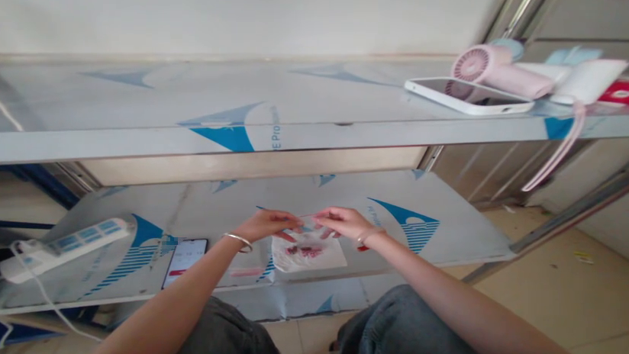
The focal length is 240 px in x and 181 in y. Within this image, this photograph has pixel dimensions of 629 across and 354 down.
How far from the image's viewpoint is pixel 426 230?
65.2cm

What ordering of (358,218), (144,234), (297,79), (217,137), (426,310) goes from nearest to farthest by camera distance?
(217,137)
(426,310)
(358,218)
(297,79)
(144,234)

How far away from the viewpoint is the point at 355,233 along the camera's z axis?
0.366 meters

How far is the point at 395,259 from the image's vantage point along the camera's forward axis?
323 millimetres

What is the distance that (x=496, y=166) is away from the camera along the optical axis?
1.296 m

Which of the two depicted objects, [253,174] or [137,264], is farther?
[253,174]

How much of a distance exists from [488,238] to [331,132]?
0.639 meters

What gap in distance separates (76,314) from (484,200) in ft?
6.669

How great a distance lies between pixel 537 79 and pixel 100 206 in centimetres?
102.0

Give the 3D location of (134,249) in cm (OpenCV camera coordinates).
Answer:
(-44.3, 23.8, 55.8)

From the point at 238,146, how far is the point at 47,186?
852 millimetres

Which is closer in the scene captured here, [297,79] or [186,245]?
[297,79]

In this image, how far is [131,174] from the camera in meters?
0.809

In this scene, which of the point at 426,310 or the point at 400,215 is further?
the point at 400,215

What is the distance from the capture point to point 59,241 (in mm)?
531

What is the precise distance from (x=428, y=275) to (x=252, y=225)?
0.260 meters

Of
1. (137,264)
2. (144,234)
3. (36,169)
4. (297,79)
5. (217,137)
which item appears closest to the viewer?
(217,137)

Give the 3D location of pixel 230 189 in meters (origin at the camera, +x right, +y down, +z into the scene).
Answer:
(-0.284, 0.058, 0.808)

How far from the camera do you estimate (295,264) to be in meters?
0.541

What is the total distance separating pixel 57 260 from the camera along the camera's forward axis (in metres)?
0.490

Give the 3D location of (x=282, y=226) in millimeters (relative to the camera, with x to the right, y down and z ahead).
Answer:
(-56, 112, 397)

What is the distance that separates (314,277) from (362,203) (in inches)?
13.15

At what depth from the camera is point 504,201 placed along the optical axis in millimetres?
1548
